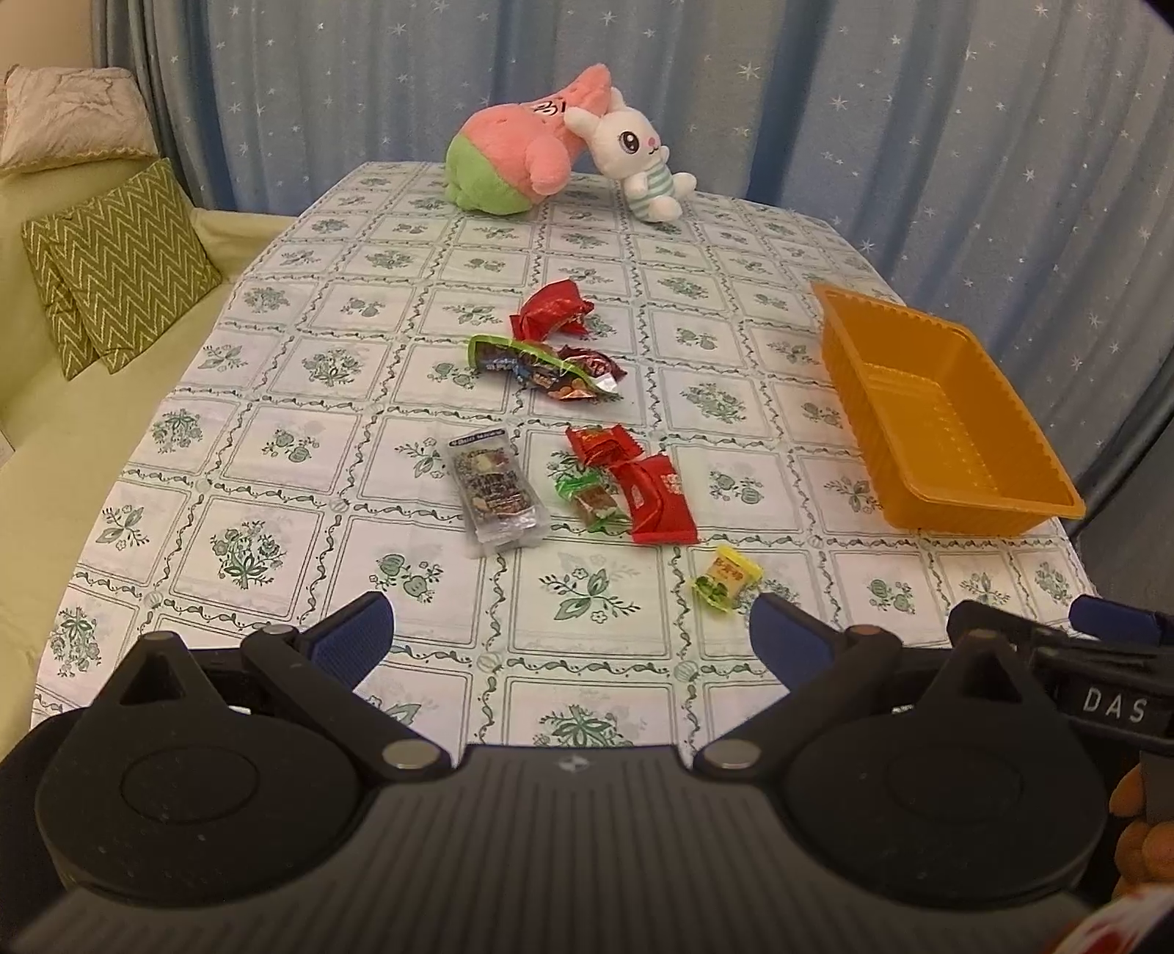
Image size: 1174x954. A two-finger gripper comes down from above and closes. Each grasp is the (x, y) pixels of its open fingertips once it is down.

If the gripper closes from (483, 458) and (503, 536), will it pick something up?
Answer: No

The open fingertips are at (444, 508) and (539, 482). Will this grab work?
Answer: Yes

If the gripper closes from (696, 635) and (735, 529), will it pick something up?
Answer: Yes

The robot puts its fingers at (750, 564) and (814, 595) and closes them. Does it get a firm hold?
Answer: No

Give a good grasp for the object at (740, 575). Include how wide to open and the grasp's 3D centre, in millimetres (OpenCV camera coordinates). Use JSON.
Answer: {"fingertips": [[691, 560], [760, 605]], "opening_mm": 49, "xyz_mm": [89, 69, 305]}

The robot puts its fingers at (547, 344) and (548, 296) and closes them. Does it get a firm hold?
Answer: Yes

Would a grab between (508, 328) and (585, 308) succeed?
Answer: Yes

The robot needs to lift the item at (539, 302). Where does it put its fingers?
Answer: [[508, 315], [593, 324]]

